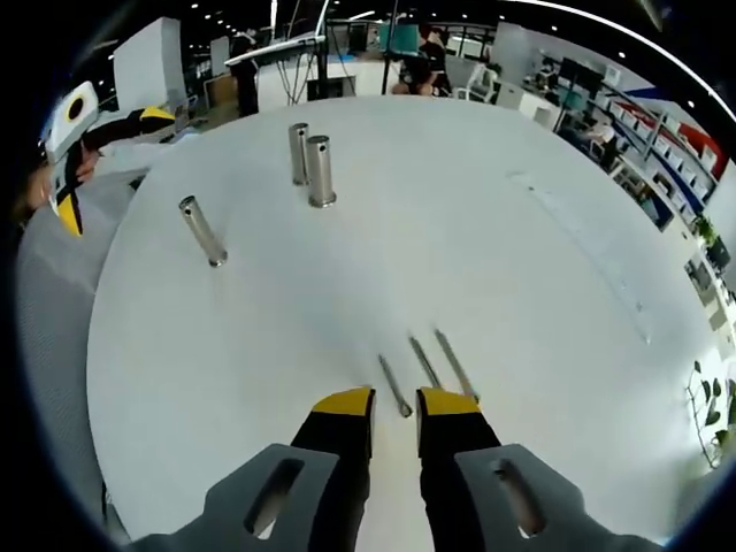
What's the z-distance of the spot at (274, 224) from the camera, in cm?
Its depth is about 19.2 cm.
The spot at (546, 446) or the spot at (537, 109), farther from camera?
The spot at (537, 109) lies farther out.
Does the spot at (455, 383) lie beyond 20 cm of the camera?
No
Is the spot at (405, 181) nearer to the point the photo was taken from than the spot at (526, 166)?
Yes
The spot at (405, 181) is how far from the spot at (546, 446), in cm?
Roughly 26.9 cm in a straight line.
Depth to the spot at (392, 360), please. I need it in cm.
Its depth is about 13.6 cm.
